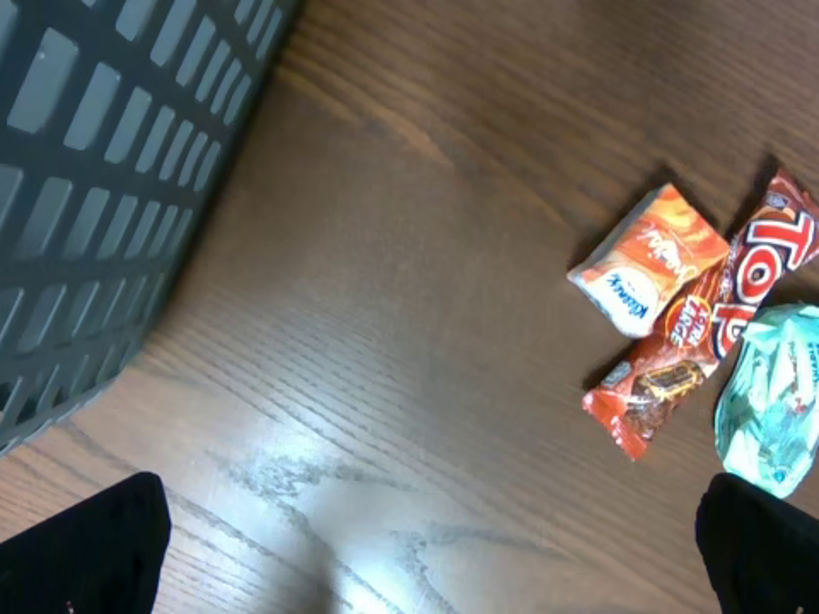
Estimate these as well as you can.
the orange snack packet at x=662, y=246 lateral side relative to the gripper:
Right.
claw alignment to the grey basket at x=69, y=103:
Left: 0.10 m, up: 0.06 m.
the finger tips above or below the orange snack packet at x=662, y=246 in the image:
Below.
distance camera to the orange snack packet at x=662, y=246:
0.30 m.
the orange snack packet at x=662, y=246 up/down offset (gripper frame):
Down: 0.03 m.
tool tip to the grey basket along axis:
0.09 m.
